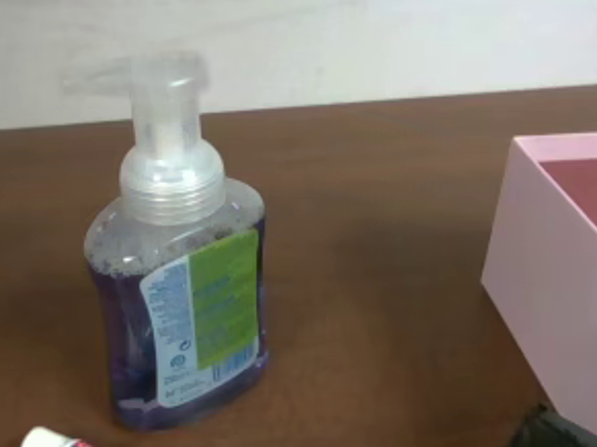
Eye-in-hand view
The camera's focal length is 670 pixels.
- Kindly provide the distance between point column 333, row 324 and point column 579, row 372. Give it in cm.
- About 12.1 centimetres
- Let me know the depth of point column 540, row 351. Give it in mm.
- About 339 millimetres
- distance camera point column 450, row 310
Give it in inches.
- About 15.2 inches
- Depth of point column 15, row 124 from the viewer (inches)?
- About 22.9 inches
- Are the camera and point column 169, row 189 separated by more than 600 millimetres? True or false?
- False
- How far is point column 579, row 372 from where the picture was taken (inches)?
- About 11.9 inches
